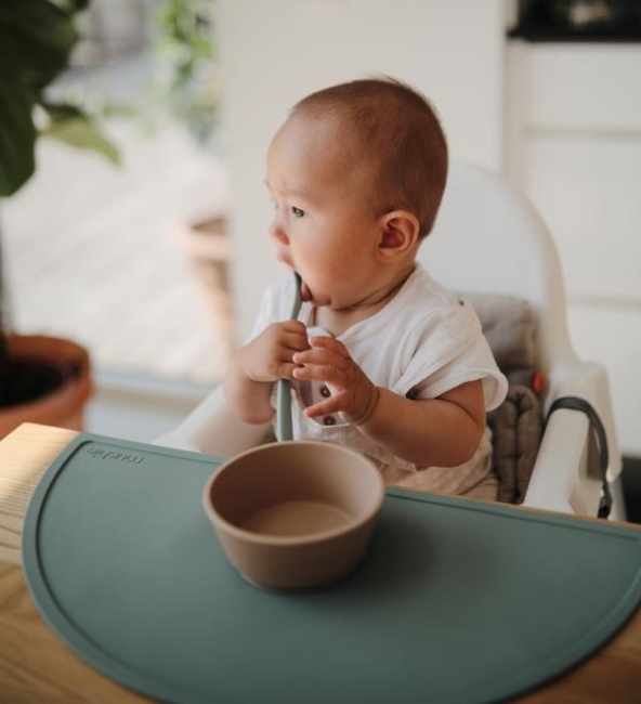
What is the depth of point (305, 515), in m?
0.618
